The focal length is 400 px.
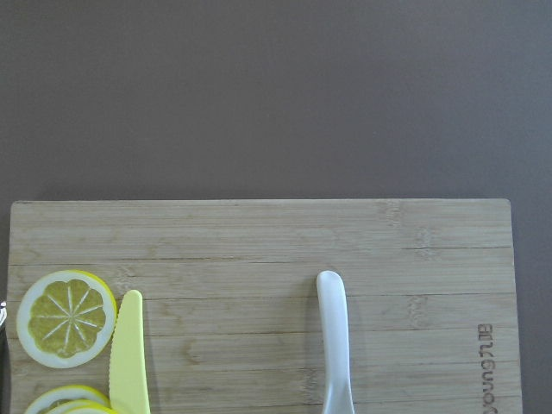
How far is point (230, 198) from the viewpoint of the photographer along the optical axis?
0.916 feet

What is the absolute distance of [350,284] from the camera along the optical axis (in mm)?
267

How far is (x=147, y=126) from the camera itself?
11.04 inches

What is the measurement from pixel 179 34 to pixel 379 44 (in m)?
0.148

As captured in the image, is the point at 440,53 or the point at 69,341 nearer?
the point at 69,341

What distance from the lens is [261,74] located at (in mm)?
291

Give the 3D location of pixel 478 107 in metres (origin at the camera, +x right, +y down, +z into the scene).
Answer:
(0.152, -0.077, 0.301)

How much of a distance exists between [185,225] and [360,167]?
0.130m

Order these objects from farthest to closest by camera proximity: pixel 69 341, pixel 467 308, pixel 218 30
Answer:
1. pixel 218 30
2. pixel 467 308
3. pixel 69 341

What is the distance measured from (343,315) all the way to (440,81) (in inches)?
7.39

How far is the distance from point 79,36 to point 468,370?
0.353 meters

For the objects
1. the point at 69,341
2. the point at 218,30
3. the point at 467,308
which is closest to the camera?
the point at 69,341

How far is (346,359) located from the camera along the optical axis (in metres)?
0.250

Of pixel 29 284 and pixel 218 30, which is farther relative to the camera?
pixel 218 30

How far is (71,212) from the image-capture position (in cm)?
25.5

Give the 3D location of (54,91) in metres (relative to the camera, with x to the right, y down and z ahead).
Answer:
(-0.154, -0.082, 0.278)

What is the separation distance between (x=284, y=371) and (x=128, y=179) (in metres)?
0.164

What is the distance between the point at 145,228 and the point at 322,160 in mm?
130

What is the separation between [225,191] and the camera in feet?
0.917

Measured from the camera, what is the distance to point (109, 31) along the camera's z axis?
0.938 feet

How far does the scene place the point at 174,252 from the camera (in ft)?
0.848

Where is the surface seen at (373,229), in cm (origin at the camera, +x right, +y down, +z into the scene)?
(6.5, 1.4, 27.2)

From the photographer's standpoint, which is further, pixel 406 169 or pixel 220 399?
pixel 406 169
